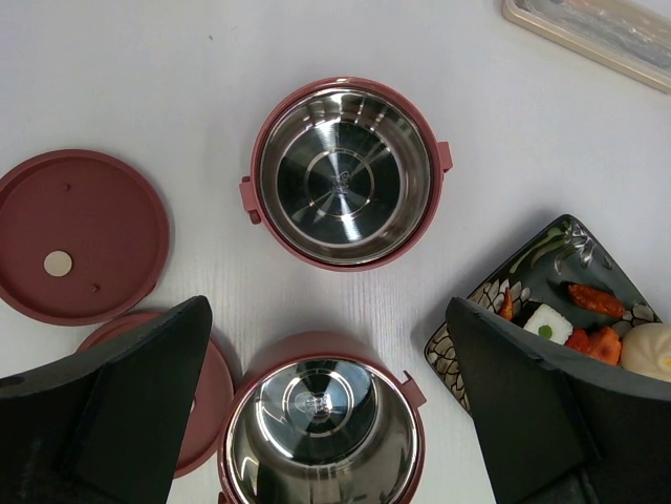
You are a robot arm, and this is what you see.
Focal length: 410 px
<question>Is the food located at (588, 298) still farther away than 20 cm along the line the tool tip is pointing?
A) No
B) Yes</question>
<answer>A</answer>
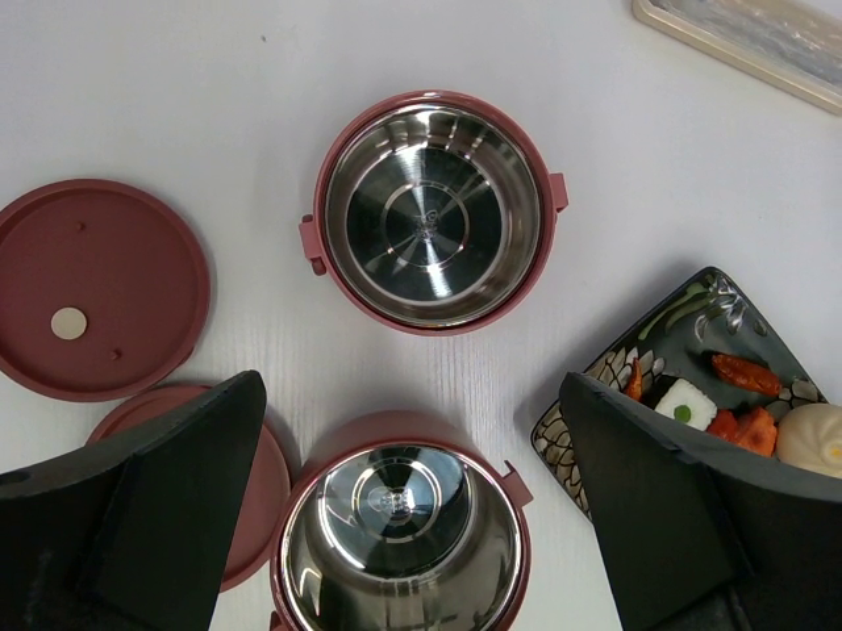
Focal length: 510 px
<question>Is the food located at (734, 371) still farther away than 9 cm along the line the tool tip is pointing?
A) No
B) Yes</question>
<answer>B</answer>
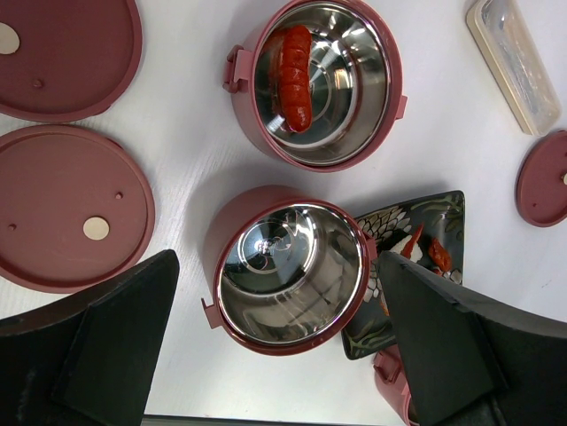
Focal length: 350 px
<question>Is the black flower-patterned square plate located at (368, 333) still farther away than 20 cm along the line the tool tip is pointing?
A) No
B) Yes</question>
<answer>A</answer>
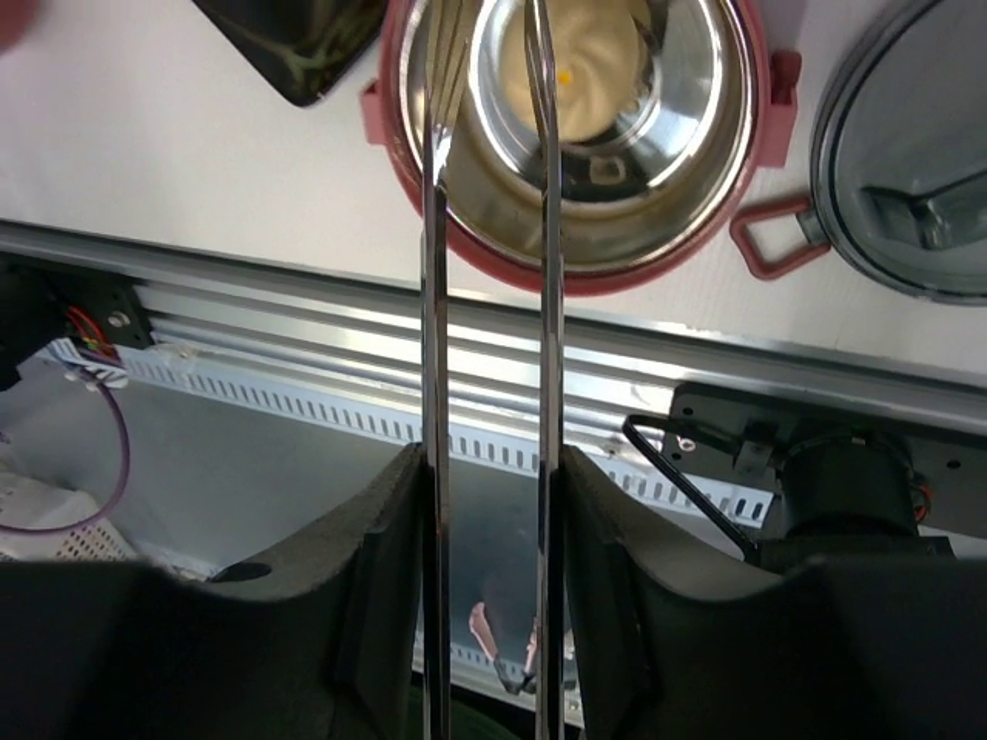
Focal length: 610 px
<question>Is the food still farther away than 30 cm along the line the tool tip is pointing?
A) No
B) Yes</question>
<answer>A</answer>
